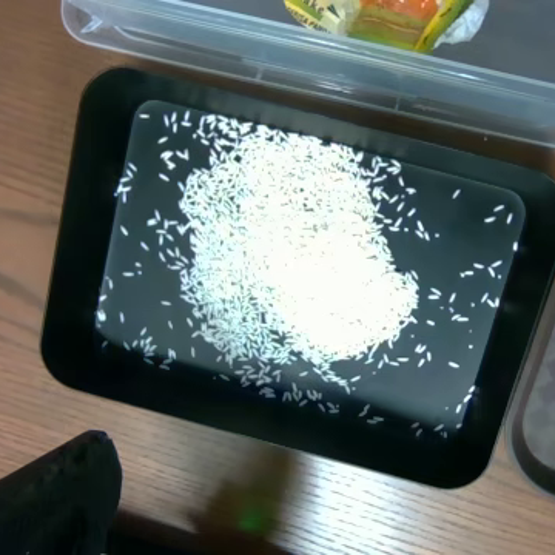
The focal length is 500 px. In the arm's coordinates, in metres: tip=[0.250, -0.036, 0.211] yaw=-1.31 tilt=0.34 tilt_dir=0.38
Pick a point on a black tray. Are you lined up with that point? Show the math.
Black tray: pixel (435, 457)
Where the gripper would land: (350, 289)
Error right in the picture: about 0.055 m
Error up in the picture: about -0.107 m
Picture right, in the arm's axes = (cos(yaw), sin(yaw)) = (cos(-1.31), sin(-1.31)) = (0.258, -0.966)
Picture up, in the arm's axes = (-sin(yaw), cos(yaw)) = (0.966, 0.258)
Move = error right * picture right + error up * picture up = 0.055 * (0.258, -0.966) + (-0.107) * (0.966, 0.258) = (-0.089, -0.081) m
Target = tip + move = (0.250, -0.036) + (-0.089, -0.081) = (0.161, -0.117) m
Distance to move = sqrt((-0.089)^2 + (-0.081)^2) = 0.120 m
Lined up (within 0.02 m)? 0.120 >= 0.02, so no
